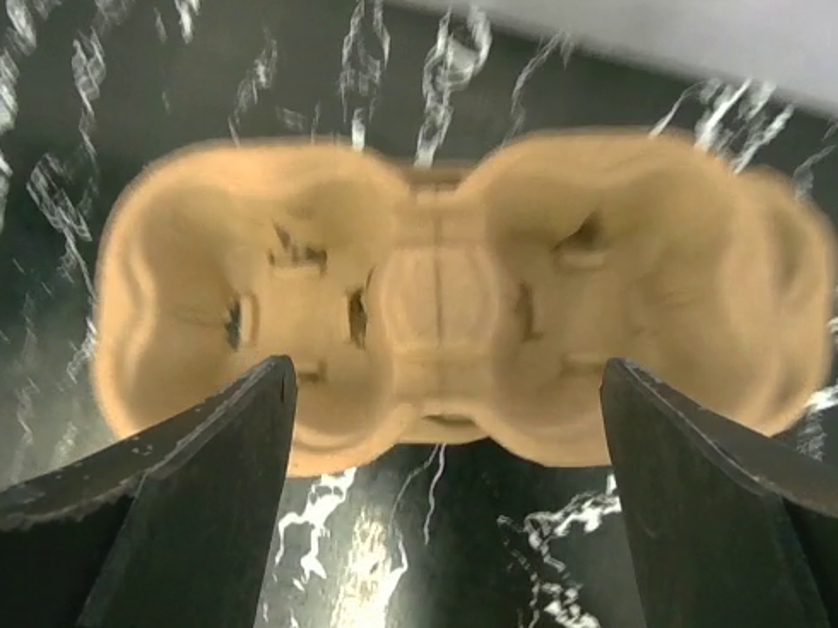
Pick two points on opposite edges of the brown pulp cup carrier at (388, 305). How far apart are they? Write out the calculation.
Actual span ≈ 26.4 cm
Edge pixels: (96, 313), (833, 293)
Span in pixels = √((833 − 96)² + (313 − 293)²) = 737 px
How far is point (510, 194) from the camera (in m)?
0.22
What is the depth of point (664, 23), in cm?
29.3
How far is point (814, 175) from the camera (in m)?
0.33
